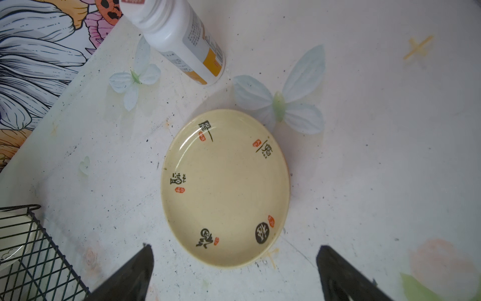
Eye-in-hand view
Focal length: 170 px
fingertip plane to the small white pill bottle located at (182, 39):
11.9 cm
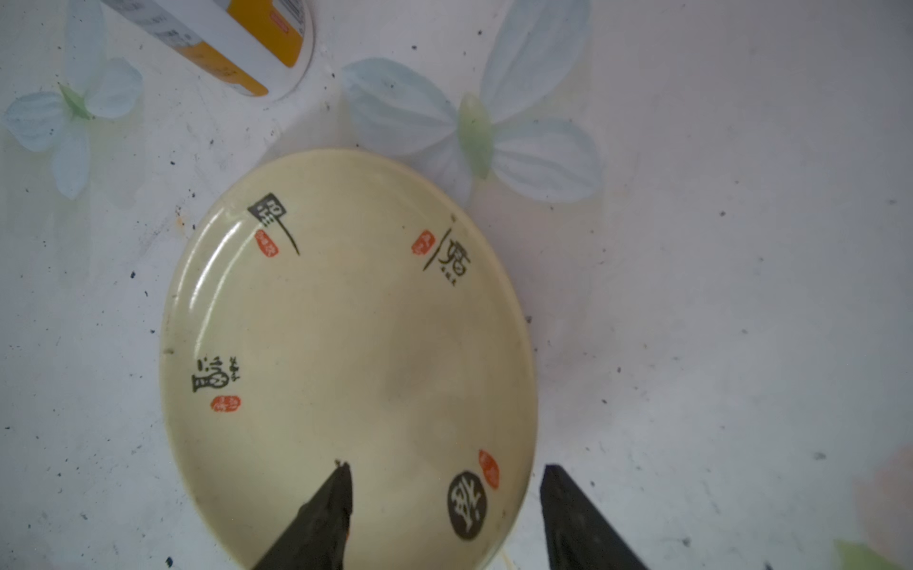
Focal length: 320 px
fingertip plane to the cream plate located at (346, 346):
4.6 cm
